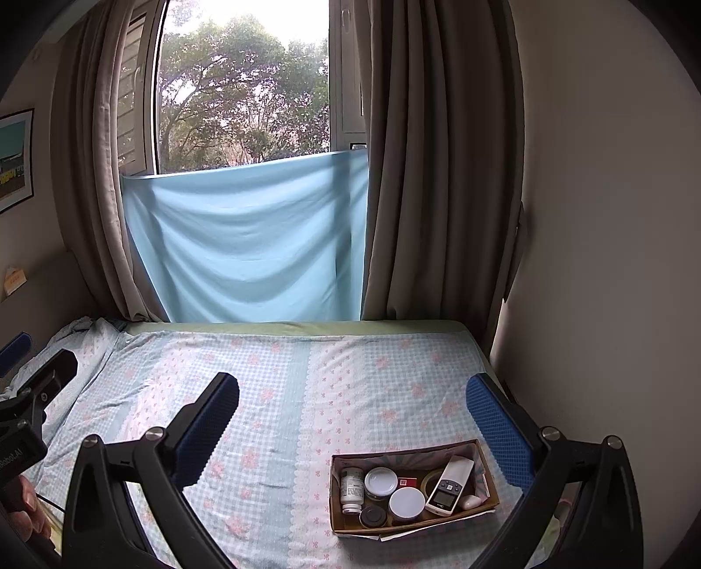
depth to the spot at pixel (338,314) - 50.7 inches
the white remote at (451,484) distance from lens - 16.5 inches
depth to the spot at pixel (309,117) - 35.0 inches
